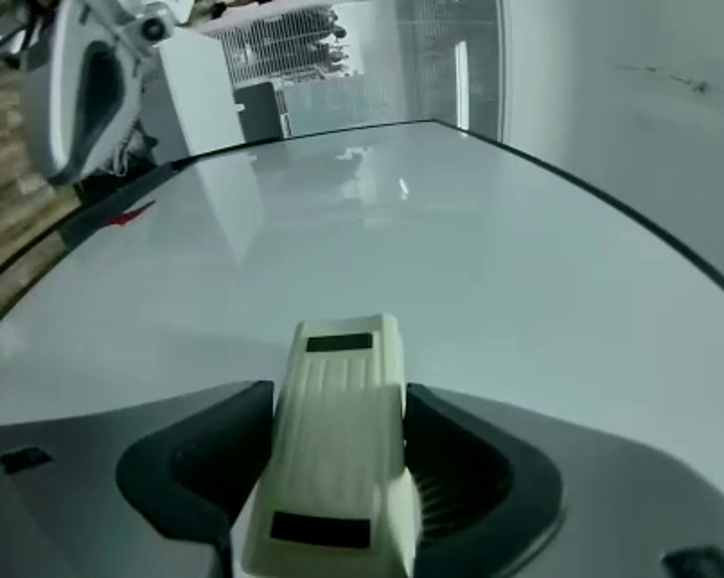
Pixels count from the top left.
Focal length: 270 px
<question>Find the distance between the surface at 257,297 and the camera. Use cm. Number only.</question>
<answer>22.8</answer>
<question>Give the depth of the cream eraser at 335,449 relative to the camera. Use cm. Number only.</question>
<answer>8.7</answer>
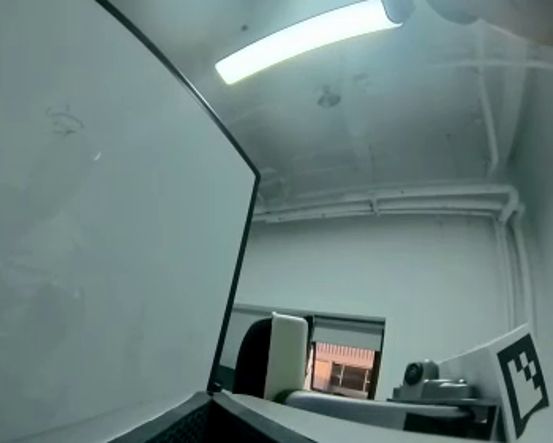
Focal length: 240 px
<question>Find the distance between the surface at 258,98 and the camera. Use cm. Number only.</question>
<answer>231.2</answer>
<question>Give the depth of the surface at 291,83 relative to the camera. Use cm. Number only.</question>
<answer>218.5</answer>
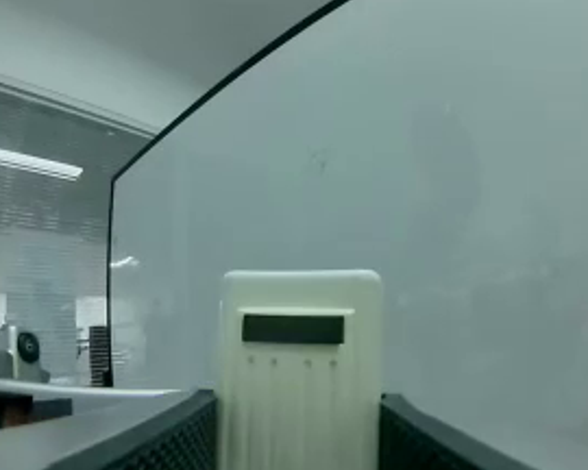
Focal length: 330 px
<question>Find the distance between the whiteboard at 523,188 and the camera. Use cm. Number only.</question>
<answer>28.9</answer>
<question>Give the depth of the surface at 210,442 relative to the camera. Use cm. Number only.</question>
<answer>9.0</answer>
